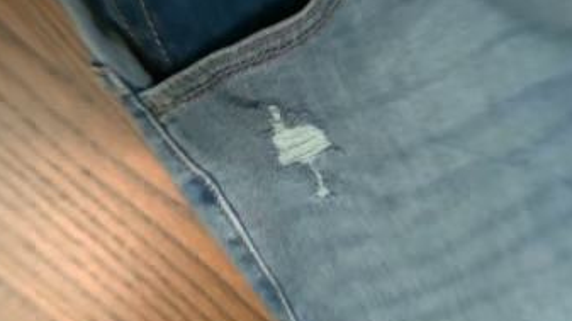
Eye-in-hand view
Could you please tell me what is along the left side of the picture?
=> A brown wood-grain surface
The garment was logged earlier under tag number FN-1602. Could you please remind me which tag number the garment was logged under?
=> FN-1602
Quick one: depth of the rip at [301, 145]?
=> 19.8 centimetres
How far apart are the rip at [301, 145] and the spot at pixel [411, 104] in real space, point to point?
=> 4.1 centimetres
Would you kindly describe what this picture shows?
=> A close-up of light blue jeans with a frayed patch near a pocket, lying on a brown wood-grain surface.
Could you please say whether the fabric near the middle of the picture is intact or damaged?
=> It is torn and frayed, with pale threads showing.
